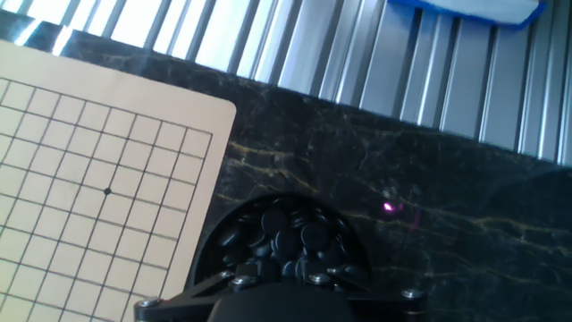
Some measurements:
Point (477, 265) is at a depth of 354mm.
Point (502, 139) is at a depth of 386mm.
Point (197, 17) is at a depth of 390mm.
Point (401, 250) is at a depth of 352mm.
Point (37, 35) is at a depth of 370mm.
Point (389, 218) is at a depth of 357mm.
